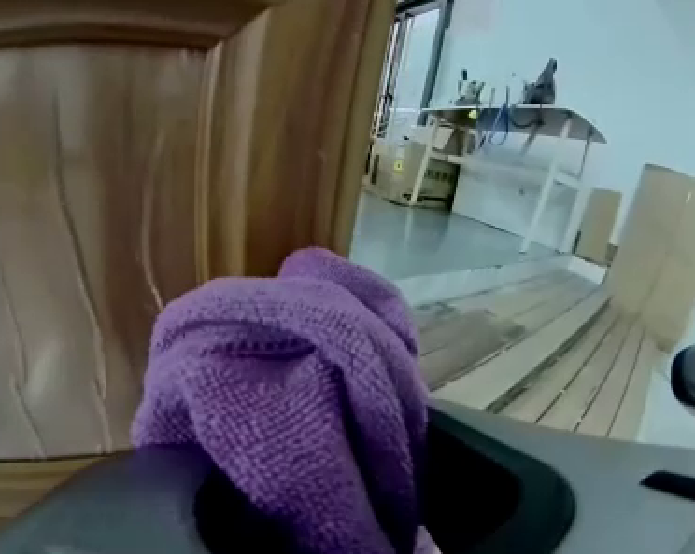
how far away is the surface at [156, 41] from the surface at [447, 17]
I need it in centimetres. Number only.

395.0

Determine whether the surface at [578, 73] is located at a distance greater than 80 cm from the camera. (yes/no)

yes

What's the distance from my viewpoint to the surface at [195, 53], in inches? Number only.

2.7

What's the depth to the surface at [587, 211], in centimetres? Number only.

145.7

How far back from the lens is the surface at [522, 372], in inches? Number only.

23.9

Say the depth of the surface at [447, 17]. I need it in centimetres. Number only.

241.6

